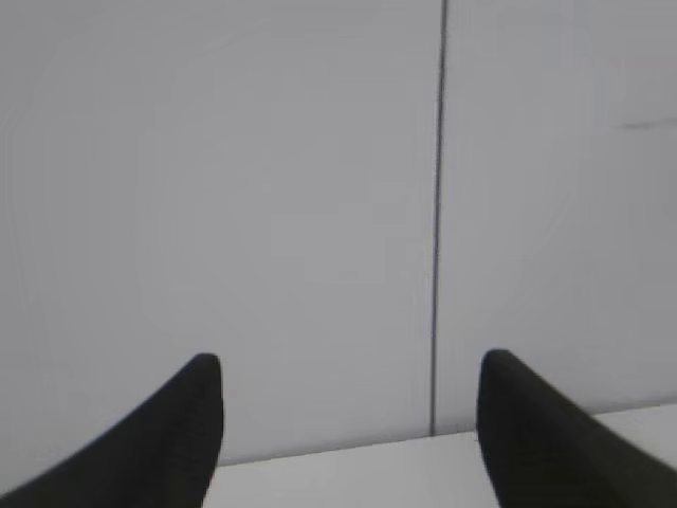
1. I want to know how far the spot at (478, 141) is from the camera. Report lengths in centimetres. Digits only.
32.0
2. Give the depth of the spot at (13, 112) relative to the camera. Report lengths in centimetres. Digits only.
29.3
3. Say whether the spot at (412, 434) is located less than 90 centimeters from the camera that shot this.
Yes
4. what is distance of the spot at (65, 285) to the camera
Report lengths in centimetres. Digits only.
33.4
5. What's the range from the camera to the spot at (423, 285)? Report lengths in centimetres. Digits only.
35.6
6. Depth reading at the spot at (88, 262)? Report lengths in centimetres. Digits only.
33.0
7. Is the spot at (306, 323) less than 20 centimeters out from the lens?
No
